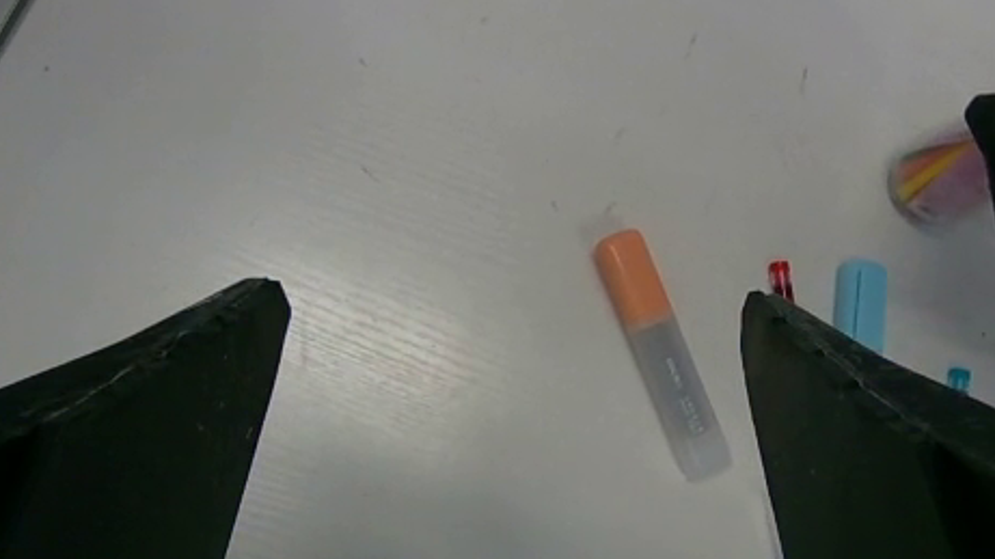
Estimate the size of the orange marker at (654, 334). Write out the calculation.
Actual span ≈ 12.0 cm
Edges: (613, 233), (711, 475)
Span in pixels = √((711 − 613)² + (475 − 233)²) = 261 px
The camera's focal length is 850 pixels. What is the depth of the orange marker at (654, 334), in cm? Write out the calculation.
Distance = focal length × actual span / span in pixels = 850 × 12.0 / 261 = 39.1 cm
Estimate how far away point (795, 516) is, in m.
0.117
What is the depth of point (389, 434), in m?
0.369
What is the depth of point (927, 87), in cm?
46.0
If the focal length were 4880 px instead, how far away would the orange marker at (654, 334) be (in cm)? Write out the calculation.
Distance = focal length × actual span / span in pixels = 4880 × 12.0 / 261 = 224.4 cm
